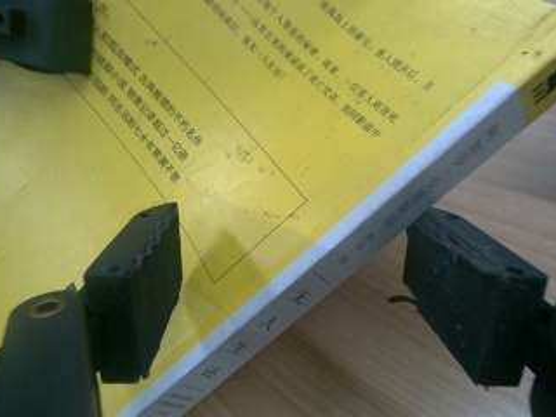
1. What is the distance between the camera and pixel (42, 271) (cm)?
Pixel (42, 271) sits about 13.0 cm away.
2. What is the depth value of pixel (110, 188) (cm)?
Close to 12.6 cm.
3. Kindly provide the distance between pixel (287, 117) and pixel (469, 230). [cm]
I'd say 4.8 cm.
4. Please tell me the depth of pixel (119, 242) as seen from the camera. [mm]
Somewhere near 75 mm.
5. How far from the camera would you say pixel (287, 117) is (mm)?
Close to 93 mm.
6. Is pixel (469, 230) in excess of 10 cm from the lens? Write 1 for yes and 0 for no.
0
